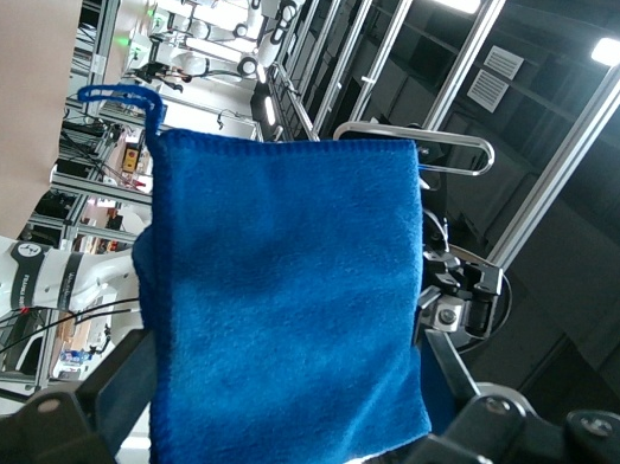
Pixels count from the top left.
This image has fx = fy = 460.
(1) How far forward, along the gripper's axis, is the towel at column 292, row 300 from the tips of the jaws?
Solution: 0.3 inches
